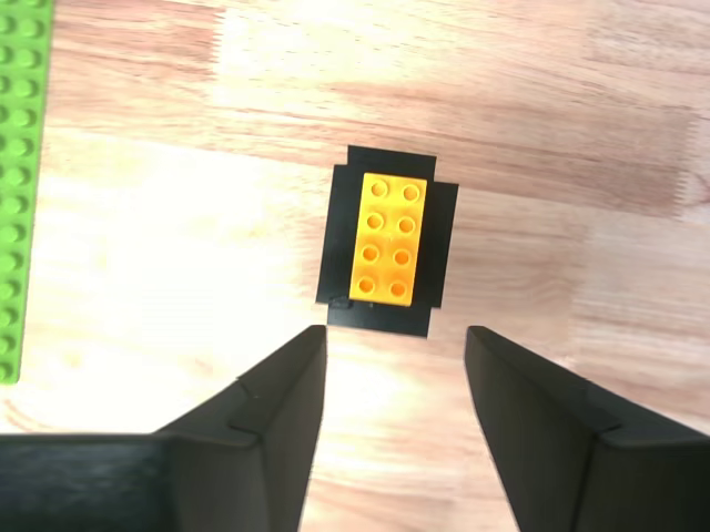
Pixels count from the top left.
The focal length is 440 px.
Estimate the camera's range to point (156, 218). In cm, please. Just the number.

25.0

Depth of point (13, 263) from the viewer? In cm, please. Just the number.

25.2

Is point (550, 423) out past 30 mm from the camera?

Yes.

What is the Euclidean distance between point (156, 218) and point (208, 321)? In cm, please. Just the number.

6.6

